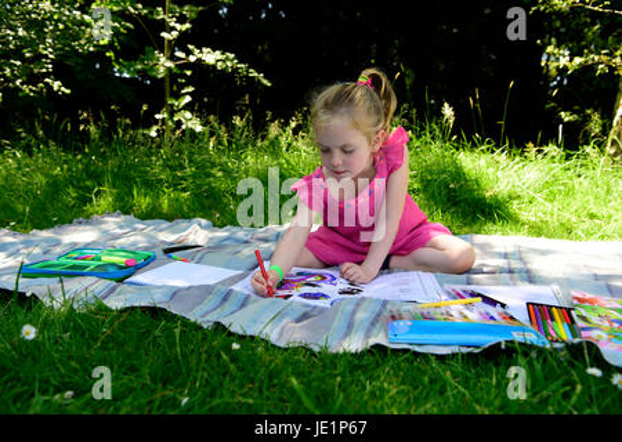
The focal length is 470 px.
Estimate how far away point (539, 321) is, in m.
1.520
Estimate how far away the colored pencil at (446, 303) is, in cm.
166.0
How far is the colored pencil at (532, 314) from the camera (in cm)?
156.2
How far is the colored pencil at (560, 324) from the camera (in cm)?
150.1
